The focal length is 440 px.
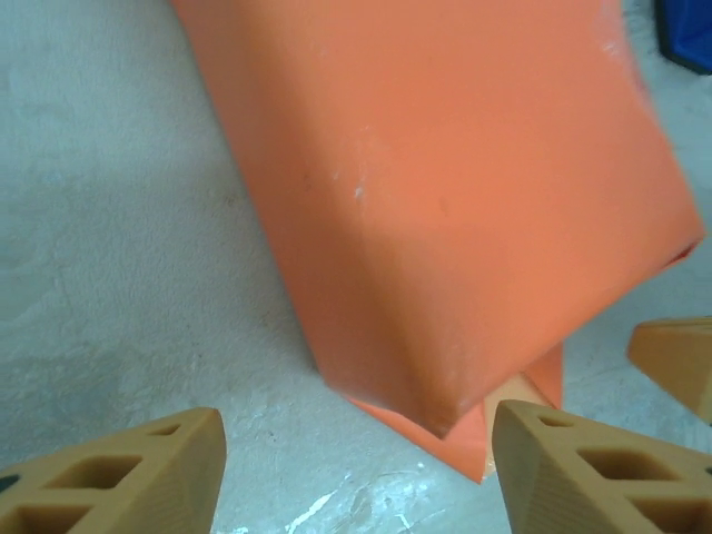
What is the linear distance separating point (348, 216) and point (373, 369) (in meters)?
0.05

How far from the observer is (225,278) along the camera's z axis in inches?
6.31

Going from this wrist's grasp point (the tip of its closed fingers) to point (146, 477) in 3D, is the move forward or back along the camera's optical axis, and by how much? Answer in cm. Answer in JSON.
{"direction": "back", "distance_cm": 3.0}

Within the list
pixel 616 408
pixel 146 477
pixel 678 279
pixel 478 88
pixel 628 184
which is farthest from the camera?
pixel 678 279

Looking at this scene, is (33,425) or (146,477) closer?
(146,477)

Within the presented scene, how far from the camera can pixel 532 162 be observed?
0.13 meters

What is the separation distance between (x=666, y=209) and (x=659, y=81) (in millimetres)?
220

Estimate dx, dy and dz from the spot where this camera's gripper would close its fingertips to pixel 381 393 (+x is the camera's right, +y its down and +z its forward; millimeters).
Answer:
(8, 3, 33)

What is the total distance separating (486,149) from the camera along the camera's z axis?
123 mm

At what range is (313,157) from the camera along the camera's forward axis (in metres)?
0.11

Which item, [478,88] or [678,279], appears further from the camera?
[678,279]

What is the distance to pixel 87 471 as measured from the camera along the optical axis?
0.233 ft

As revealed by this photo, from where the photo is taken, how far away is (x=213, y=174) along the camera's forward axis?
0.540ft

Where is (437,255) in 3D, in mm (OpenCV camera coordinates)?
(22, -2, 112)

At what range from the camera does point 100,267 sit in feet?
0.47

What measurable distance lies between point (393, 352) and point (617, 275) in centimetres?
8.3

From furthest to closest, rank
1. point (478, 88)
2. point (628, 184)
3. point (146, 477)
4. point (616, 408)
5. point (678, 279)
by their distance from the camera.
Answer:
point (678, 279) → point (616, 408) → point (628, 184) → point (478, 88) → point (146, 477)

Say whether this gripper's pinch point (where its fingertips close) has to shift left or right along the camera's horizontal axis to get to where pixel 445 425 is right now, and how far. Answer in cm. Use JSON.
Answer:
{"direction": "right", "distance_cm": 2.3}

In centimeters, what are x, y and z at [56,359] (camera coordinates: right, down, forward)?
(-9.3, 3.0, 13.4)

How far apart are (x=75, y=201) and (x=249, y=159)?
60 mm

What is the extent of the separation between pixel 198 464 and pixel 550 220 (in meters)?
0.11

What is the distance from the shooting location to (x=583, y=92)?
14.5cm

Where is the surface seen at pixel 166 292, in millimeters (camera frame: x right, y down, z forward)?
(-65, 10, 151)

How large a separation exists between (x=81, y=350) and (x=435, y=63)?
0.14 meters

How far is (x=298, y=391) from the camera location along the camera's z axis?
0.17 metres

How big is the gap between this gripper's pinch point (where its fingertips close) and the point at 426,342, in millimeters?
28

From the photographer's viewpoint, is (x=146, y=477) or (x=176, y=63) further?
(x=176, y=63)
